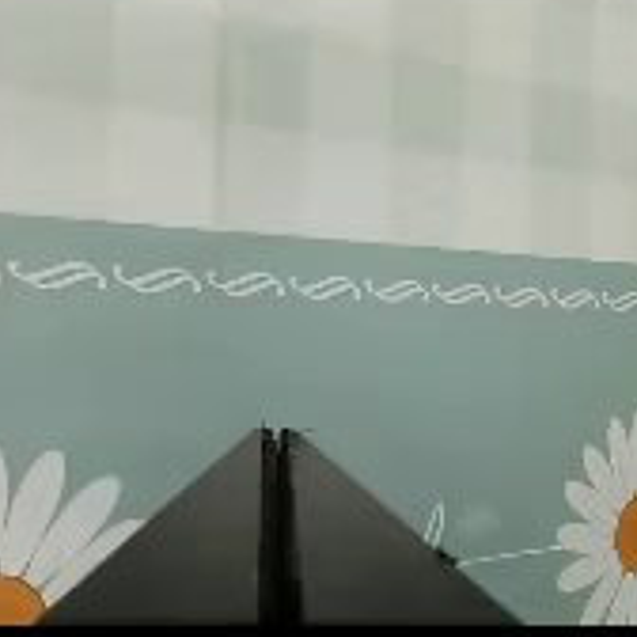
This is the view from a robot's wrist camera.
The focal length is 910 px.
- Would pixel (297, 358) be more than 150 millimeters from the camera in this shot? (Y/N)
= Y
- Tell me if pixel (551, 532) is beyond 900 millimeters from the camera. (Y/N)
= N
- Tell me the distance from the viewpoint to pixel (305, 305). Report lengths in millimetres.
= 344
- How far apart, point to point, are pixel (453, 286) and pixel (517, 346)? Report lengths in millimetres.
= 46
- Check whether the distance from the camera to pixel (286, 324) exceeds 500 millimeters. (Y/N)
= N
- I'd like the distance from the camera to pixel (449, 441). Report lengths in millimetres.
= 383
- distance camera pixel (517, 346)
Report lengths in millimetres.
= 406
